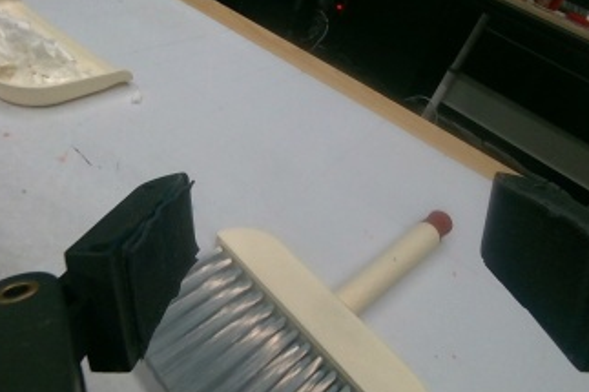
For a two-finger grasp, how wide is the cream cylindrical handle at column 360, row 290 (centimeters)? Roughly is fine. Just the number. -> 2
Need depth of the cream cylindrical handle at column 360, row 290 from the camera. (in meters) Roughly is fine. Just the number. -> 0.24
